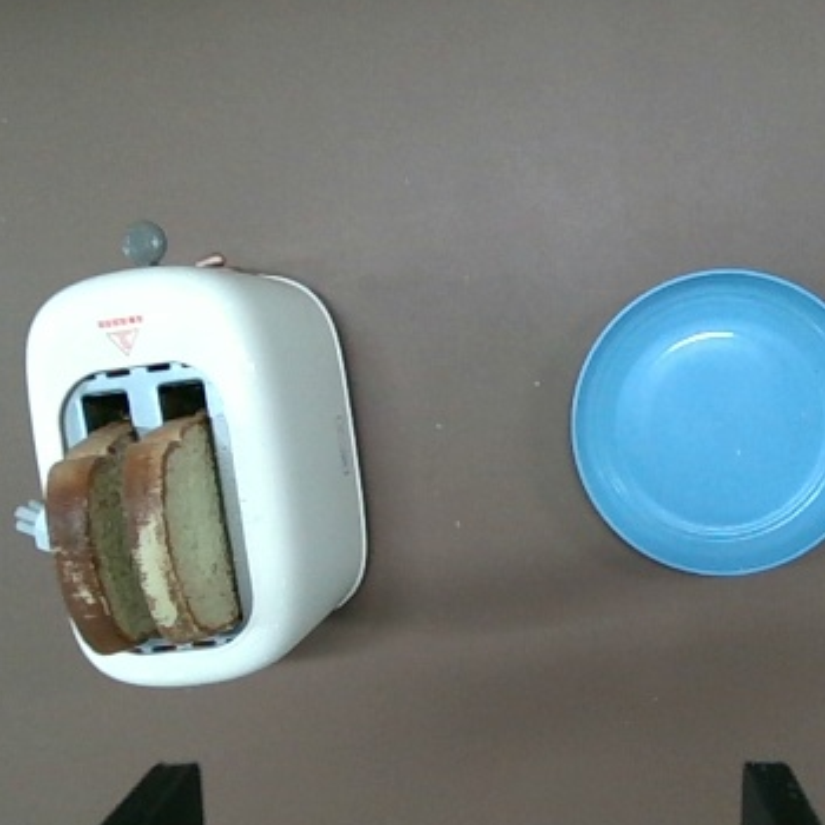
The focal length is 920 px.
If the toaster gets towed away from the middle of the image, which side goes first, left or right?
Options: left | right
left
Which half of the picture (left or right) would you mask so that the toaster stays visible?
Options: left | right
right
